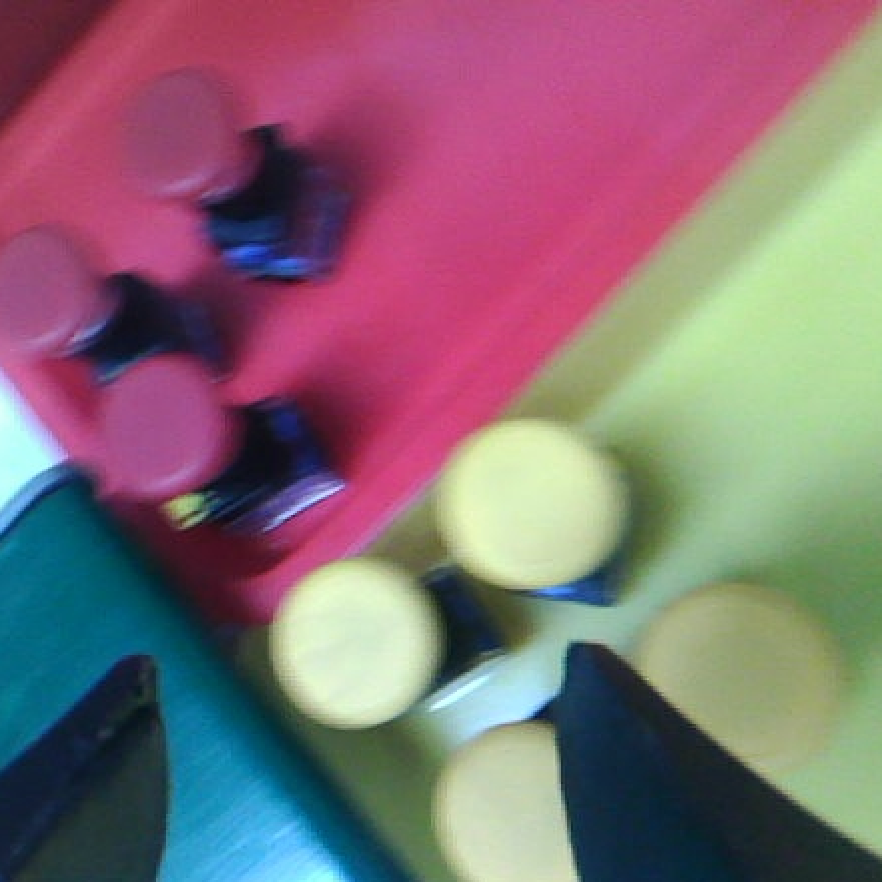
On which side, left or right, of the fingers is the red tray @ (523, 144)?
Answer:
right
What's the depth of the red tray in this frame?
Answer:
approximately 313 mm
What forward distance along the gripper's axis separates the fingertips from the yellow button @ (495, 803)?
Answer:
approximately 71 mm
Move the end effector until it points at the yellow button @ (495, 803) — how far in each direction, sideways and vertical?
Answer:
right by 26 mm, down by 70 mm
